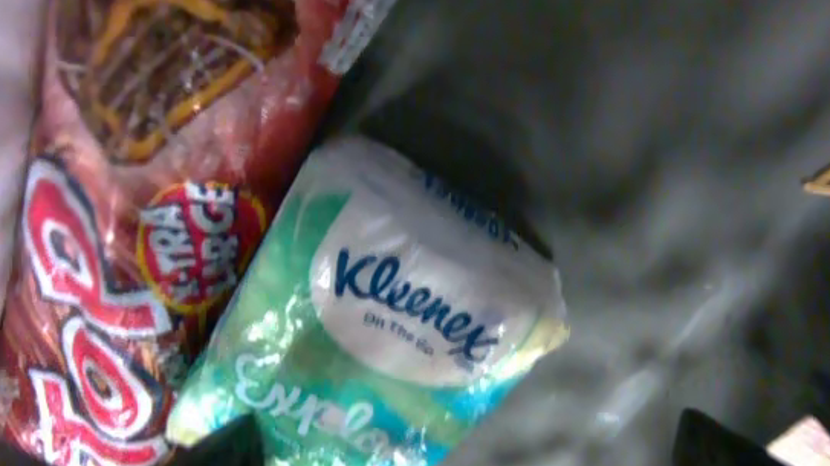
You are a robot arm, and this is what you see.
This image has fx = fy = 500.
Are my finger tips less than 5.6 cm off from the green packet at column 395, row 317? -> yes
